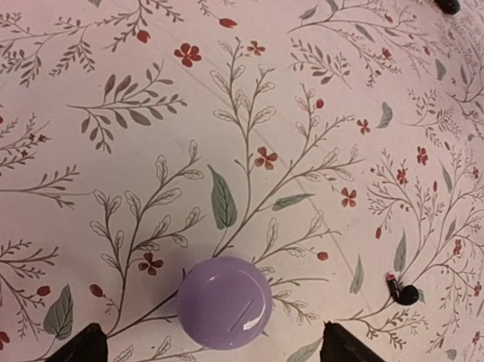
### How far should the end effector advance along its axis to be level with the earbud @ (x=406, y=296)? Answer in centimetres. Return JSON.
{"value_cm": 6}

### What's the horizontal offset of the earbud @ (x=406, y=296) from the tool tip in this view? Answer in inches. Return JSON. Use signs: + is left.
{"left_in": -5}

